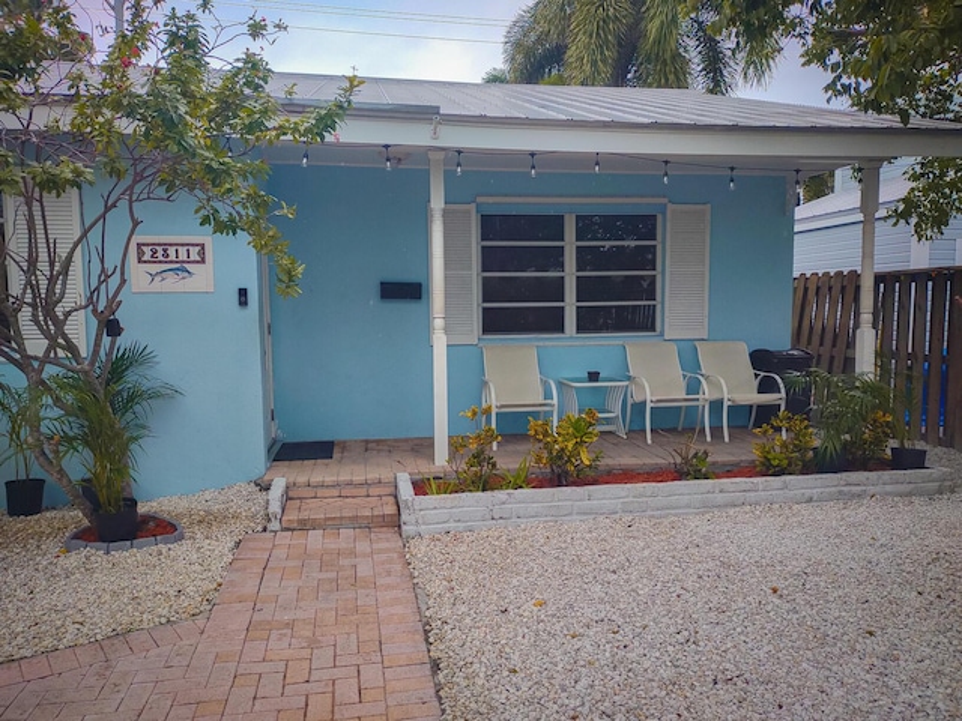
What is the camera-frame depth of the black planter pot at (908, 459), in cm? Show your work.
Edges: (890, 458), (926, 458)
True span across the line of sight ≈ 27.1 cm
Span in the image = 926 - 890 = 36 px
Focal length ≈ 730 px
Depth = focal length · true span / span in the image = 730 · 27.1 / 36 = 549.5 cm
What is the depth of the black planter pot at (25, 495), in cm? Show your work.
Edges: (5, 496), (43, 496)
True span across the line of sight ≈ 26.0 cm
Span in the image = 43 - 5 = 38 px
Depth = focal length · true span / span in the image = 730 · 26.0 / 38 = 499.5 cm
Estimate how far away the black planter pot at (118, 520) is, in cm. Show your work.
Edges: (124, 497), (124, 541)
True span across the line of sight ≈ 25.8 cm
Span in the image = 541 - 497 = 44 px
Depth = focal length · true span / span in the image = 730 · 25.8 / 44 = 428.0 cm
